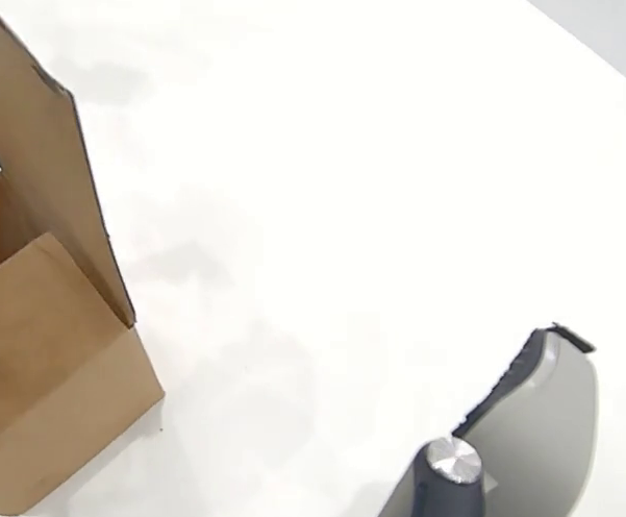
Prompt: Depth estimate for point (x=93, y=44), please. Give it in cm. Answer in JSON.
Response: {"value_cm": 31.7}

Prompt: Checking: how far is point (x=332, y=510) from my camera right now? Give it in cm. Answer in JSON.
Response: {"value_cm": 19.7}

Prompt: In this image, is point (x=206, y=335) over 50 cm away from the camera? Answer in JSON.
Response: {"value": false}

